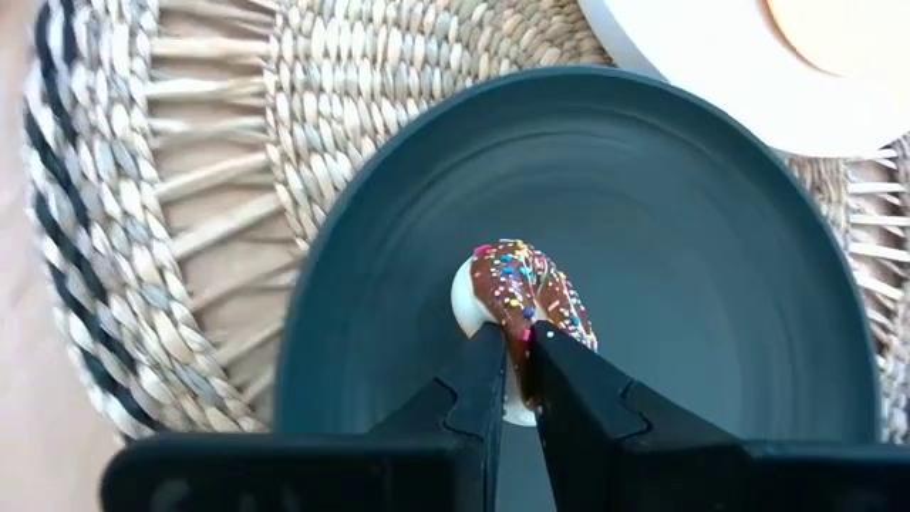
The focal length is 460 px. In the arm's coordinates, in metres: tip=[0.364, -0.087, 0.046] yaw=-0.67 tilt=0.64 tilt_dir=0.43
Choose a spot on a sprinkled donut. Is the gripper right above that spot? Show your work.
Sprinkled donut: at (526, 306)
Spot straight below the gripper: (443, 347)
Error right in the picture ≈ 0.004 m
Error up in the picture ≈ 0.008 m
Picture right, in the arm's axes = (cos(yaw), sin(yaw)) = (cos(-0.67), sin(-0.67)) = (0.784, -0.621)
Picture up, in the arm's axes = (-sin(yaw), cos(yaw)) = (0.621, 0.784)
Move = error right * picture right + error up * picture up = 0.004 * (0.784, -0.621) + 0.008 * (0.621, 0.784) = (0.008, 0.004) m
Goal = tip + move = (0.364, -0.087) + (0.008, 0.004) = (0.372, -0.083) m
Length of the move = sqrt(0.008^2 + 0.004^2) = 0.009 m
Lined up (within 0.02 m)? 0.009 < 0.02, so yes
